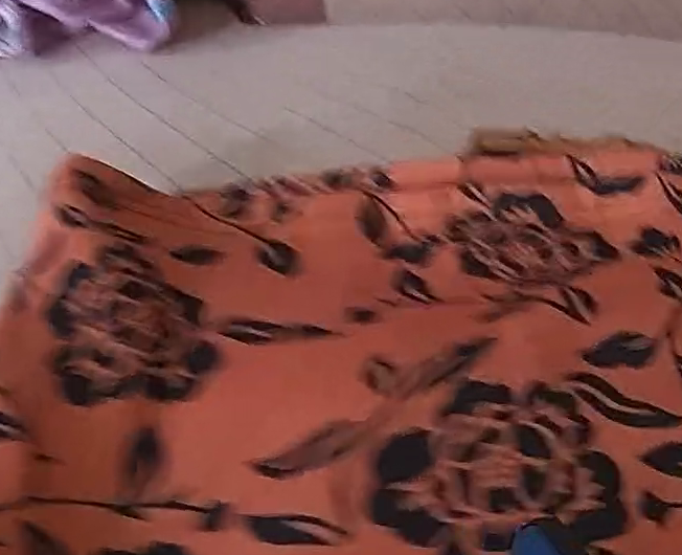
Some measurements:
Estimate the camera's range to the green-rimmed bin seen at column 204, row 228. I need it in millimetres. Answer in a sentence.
I don't see a green-rimmed bin.
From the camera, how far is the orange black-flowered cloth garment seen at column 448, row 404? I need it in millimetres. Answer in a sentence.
The depth at the orange black-flowered cloth garment seen at column 448, row 404 is 193 millimetres.
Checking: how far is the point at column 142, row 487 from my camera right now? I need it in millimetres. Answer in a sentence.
The camera sees the point at column 142, row 487 at a depth of 183 millimetres.
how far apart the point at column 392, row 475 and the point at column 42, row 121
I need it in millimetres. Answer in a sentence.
The straight-line distance between the point at column 392, row 475 and the point at column 42, row 121 is 396 millimetres.
